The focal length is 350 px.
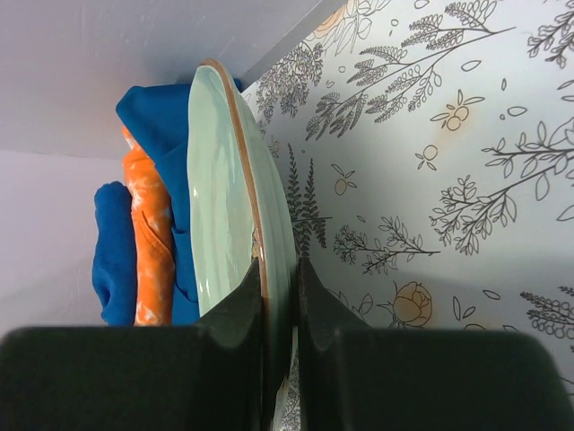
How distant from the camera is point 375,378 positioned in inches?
1.28

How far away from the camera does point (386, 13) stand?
147 millimetres

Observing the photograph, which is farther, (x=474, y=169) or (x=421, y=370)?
(x=474, y=169)

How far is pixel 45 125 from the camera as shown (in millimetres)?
471

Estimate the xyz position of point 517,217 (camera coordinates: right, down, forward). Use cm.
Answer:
(6.7, -0.1, 10.1)

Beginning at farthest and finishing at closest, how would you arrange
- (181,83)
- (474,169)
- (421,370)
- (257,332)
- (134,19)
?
(181,83) > (134,19) > (474,169) > (257,332) > (421,370)

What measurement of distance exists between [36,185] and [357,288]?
0.690m

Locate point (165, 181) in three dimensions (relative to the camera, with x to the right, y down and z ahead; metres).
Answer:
(-0.102, -0.032, 0.295)

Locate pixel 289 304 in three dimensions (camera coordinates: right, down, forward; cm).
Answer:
(0.1, 2.8, 11.6)

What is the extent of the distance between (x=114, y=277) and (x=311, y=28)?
0.290m

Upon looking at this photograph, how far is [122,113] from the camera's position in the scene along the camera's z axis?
0.285m

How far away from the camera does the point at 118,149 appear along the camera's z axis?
61.1 centimetres

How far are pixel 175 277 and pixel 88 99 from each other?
21.2cm

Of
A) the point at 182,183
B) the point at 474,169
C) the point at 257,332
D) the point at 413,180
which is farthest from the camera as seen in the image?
the point at 182,183

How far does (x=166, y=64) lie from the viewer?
29.2cm

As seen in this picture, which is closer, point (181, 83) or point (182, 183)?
point (182, 183)

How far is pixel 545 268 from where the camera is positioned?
95 millimetres

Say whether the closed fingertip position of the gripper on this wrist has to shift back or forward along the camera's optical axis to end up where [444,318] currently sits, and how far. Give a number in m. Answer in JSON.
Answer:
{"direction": "back", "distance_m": 0.028}

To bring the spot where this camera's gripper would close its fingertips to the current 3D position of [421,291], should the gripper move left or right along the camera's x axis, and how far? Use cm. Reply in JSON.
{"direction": "right", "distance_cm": 5.1}

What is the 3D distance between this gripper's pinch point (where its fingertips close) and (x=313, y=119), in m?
0.086

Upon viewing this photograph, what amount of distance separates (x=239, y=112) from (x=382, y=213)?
70mm

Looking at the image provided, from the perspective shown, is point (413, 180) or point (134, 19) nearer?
point (413, 180)

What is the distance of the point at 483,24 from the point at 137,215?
302 mm

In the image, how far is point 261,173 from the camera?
0.402 ft

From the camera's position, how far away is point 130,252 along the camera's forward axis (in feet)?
1.145

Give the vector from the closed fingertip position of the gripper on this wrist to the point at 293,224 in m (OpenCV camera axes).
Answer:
(0.005, -0.017, 0.058)

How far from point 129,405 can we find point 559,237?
0.106m
